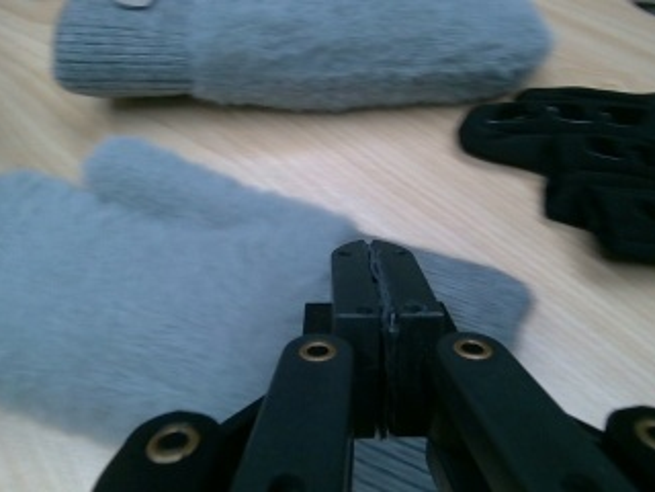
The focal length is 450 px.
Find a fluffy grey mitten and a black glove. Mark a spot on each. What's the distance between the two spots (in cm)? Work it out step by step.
Fluffy grey mitten: pixel (306, 56), depth ≈ 19.4 cm
Black glove: pixel (649, 158), depth ≈ 17.8 cm
Gap across the image ≈ 14.7 cm
Depth gap = 19.4 − 17.8 = 1.6 cm
Distance = √(gap across the image² + depth gap²) = √(14.7² + 1.6²) = 14.8 cm
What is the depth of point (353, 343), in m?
0.08
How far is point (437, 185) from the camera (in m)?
0.19
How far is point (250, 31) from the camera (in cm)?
19.2
